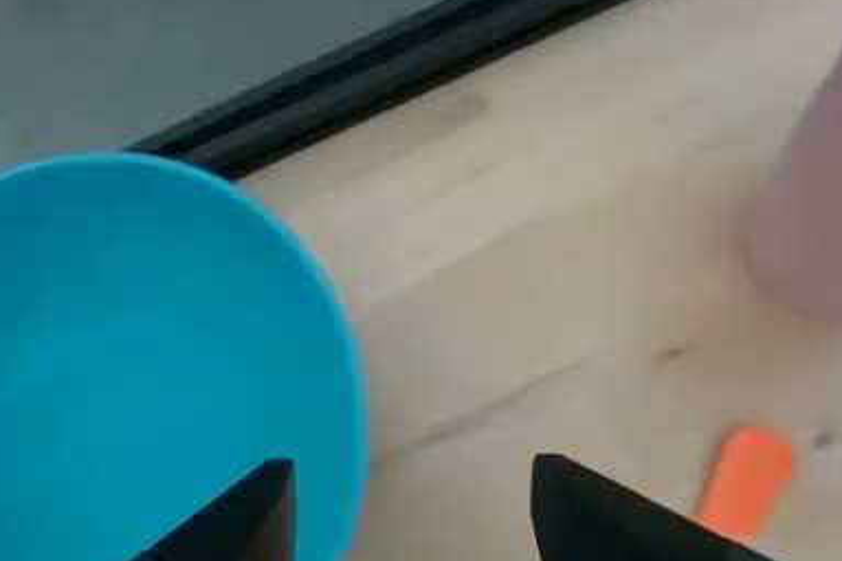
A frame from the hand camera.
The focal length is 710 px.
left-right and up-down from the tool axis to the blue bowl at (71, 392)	10.0 cm to the left / 3.8 cm down.
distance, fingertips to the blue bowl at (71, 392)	16.3 cm.
